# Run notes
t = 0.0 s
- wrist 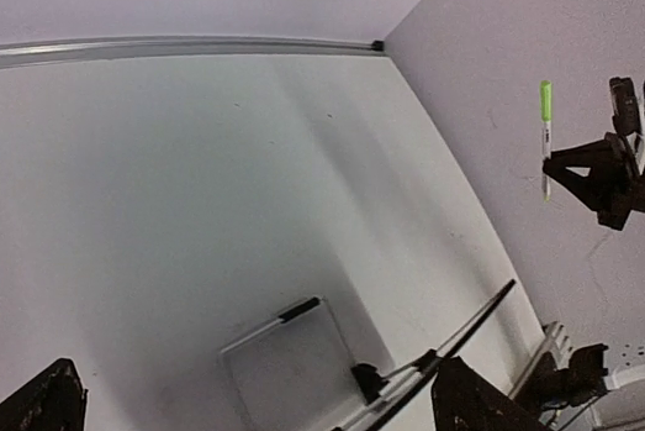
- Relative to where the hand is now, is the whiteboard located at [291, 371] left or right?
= right
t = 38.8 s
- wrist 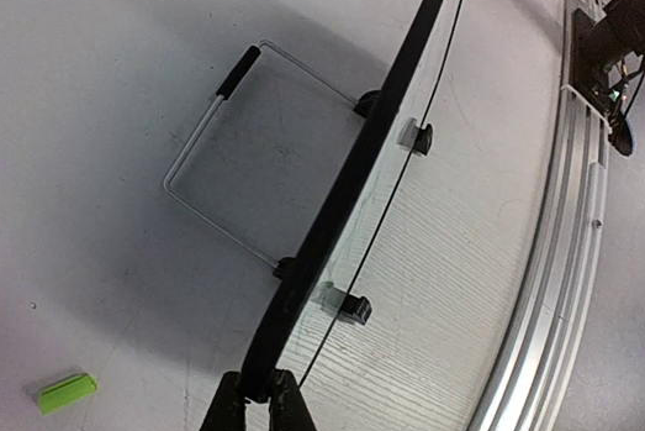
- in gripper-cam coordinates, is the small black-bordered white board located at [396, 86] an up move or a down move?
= up
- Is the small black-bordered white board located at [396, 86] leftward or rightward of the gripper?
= right
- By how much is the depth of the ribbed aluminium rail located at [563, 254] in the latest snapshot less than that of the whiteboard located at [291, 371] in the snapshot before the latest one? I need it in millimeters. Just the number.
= 87
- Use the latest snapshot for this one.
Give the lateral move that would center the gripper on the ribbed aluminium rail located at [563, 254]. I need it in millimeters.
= right 300
